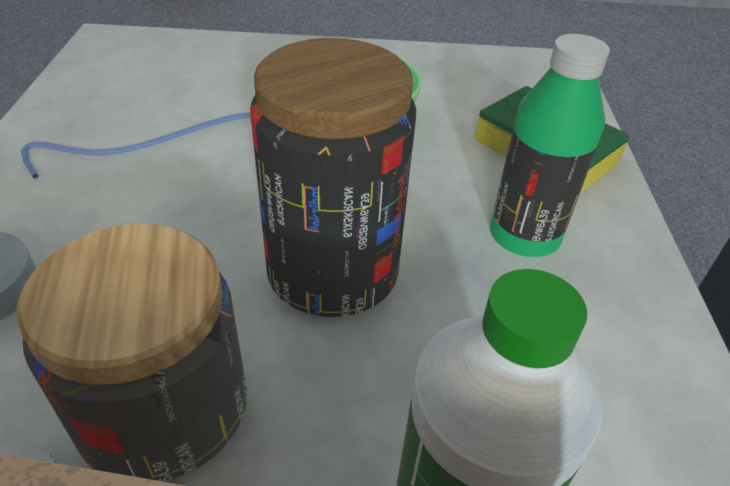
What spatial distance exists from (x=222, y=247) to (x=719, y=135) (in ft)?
7.739

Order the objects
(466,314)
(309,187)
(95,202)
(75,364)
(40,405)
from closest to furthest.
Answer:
(75,364) < (309,187) < (40,405) < (466,314) < (95,202)

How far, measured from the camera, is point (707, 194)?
6.553 feet

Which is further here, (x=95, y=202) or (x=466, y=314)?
(x=95, y=202)

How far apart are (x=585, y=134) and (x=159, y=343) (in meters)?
0.261

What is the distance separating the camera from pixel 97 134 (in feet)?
1.667

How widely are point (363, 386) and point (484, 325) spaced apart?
0.529ft

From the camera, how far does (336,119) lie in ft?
0.910

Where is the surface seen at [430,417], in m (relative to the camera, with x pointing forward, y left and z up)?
(0.209, -0.022, -0.060)

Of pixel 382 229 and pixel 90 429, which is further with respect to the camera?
pixel 382 229

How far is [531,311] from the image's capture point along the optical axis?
7.33 inches

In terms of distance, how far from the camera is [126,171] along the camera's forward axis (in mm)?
473

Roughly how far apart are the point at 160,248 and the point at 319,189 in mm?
80

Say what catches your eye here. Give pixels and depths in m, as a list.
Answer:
- jar [332,171]: 0.293 m

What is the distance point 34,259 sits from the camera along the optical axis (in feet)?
1.320

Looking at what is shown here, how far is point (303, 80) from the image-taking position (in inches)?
11.67

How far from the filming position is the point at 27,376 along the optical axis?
338 millimetres

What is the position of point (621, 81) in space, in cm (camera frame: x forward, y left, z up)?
(253.0, -106.7, 67.2)
